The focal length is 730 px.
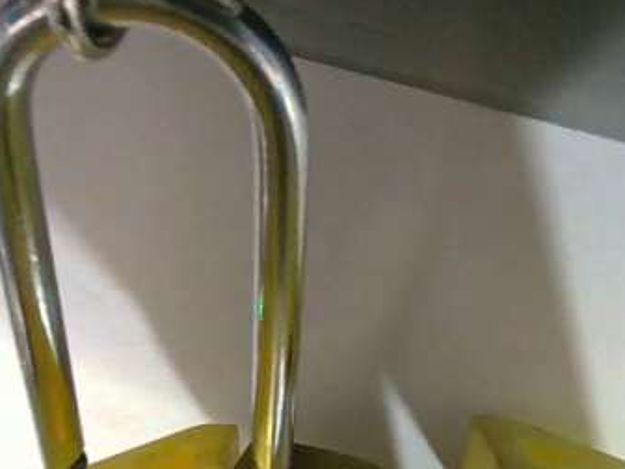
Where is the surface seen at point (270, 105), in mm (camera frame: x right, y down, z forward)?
(-4, -12, 65)

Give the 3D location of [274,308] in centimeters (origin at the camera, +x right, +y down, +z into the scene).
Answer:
(-0.4, 0.7, 7.6)

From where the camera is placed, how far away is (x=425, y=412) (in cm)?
9.7

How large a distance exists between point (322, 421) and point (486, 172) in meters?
0.040

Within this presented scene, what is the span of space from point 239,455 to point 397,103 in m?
0.049

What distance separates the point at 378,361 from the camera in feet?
0.324

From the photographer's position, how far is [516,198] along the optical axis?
93mm

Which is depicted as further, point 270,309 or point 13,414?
point 13,414

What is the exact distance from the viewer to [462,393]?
0.312 ft

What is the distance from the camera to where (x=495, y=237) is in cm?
9.3

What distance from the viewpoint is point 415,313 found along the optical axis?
9.7 centimetres

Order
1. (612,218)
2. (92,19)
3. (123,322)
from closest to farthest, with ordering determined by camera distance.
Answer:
1. (92,19)
2. (612,218)
3. (123,322)

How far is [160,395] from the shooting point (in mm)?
109

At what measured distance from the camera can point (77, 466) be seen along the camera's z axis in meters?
0.080

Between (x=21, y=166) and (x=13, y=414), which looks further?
(x=13, y=414)

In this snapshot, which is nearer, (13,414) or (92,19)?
(92,19)

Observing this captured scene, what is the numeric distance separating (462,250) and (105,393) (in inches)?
2.28

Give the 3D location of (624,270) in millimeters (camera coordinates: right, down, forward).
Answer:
(39, 4, 88)

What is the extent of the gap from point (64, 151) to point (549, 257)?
7.4cm

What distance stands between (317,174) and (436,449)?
0.040 meters

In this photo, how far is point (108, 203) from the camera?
0.367ft

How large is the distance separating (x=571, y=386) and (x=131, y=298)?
0.063m

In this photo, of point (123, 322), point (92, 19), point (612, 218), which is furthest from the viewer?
point (123, 322)
